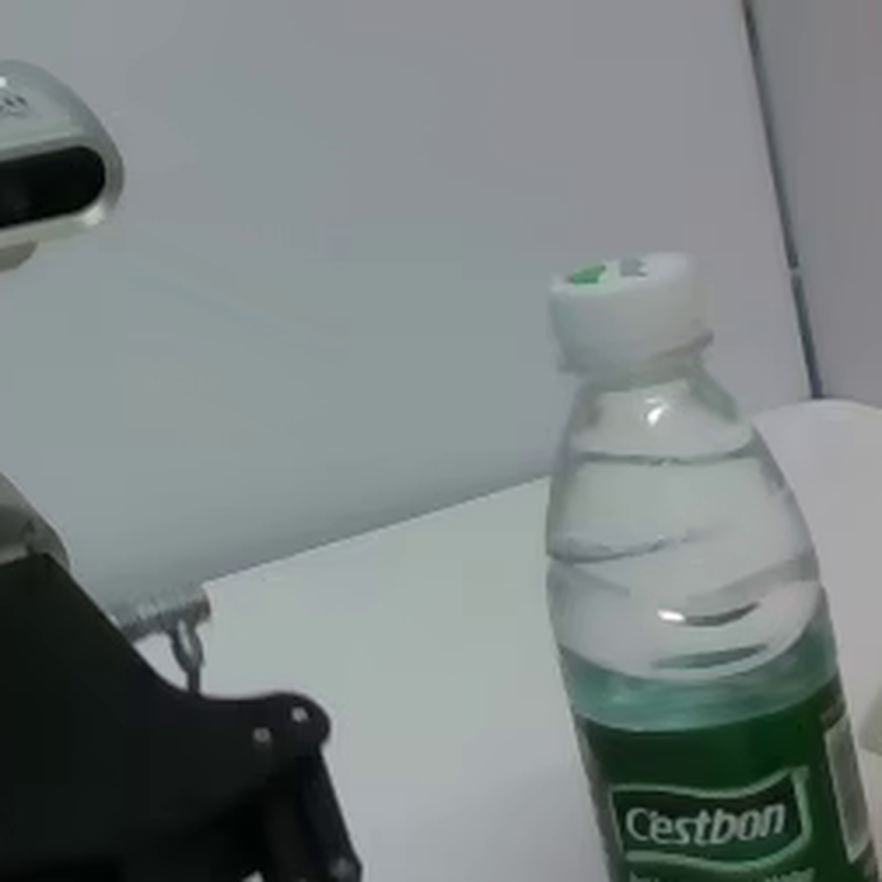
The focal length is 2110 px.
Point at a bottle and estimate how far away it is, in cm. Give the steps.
Location: (680, 568)
Edges: (569, 687), (832, 630)
Size in the image = sqrt((832 - 569)^2 + (687 - 630)^2) = 269 px
Physical size ≈ 5.7 cm
Distance = focal length * physical size / size in the image = 2110 * 5.7 / 269 = 44.7 cm
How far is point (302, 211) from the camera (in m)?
0.909
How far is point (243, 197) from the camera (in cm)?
90.2
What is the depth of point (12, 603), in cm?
44.2
